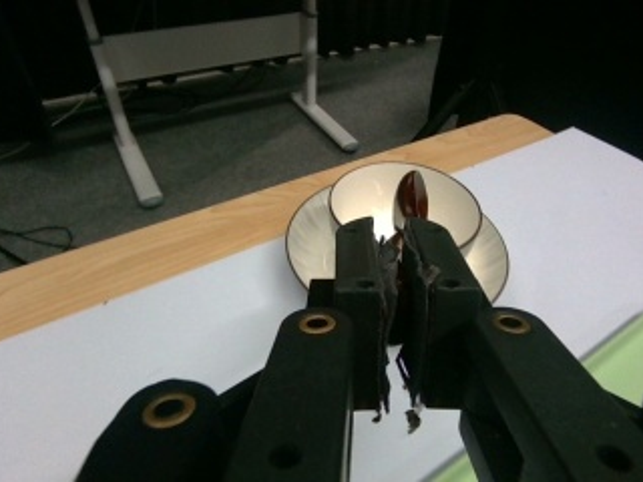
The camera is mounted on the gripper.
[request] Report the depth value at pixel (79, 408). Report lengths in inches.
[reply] 11.0 inches.
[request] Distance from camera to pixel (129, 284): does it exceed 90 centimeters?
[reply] No.
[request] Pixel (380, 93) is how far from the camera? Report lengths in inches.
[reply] 84.6 inches.
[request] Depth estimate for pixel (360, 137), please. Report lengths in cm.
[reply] 181.2 centimeters.
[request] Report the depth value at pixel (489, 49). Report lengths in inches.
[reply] 54.0 inches.
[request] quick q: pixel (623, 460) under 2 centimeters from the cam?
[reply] No.
